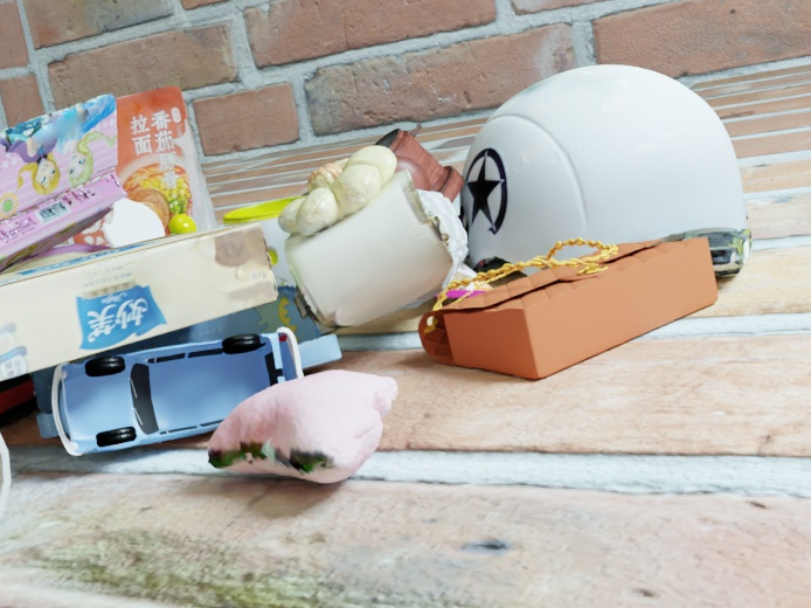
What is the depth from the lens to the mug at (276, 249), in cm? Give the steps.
Opposite edges: (271, 200), (303, 340)
Real size parallel to the image plane ~ 11.7 cm
Size in the image = sqrt((303 - 271)**2 + (340 - 200)**2) = 144 px
Focal length ~ 1070 px
Depth = focal length * real size / size in the image = 1070 * 11.7 / 144 = 86.9 cm
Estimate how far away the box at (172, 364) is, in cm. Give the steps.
Opposite edges: (40, 433), (332, 333)
Real size parallel to the image plane ~ 21.5 cm
Size in the image = sqrt((332 - 40)**2 + (433 - 333)**2) = 309 px
Depth = focal length * real size / size in the image = 1070 * 21.5 / 309 = 74.4 cm
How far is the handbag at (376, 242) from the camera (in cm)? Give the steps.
Opposite edges: (301, 305), (457, 210)
Real size parallel to the image plane ~ 13.2 cm
Size in the image = sqrt((457 - 301)**2 + (305 - 210)**2) = 183 px
Depth = focal length * real size / size in the image = 1070 * 13.2 / 183 = 77.2 cm
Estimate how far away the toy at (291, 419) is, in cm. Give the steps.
Opposite edges: (223, 420), (380, 442)
Real size parallel to the image plane ~ 8.3 cm
Size in the image = sqrt((380 - 223)**2 + (442 - 420)**2) = 159 px
Depth = focal length * real size / size in the image = 1070 * 8.3 / 159 = 55.9 cm
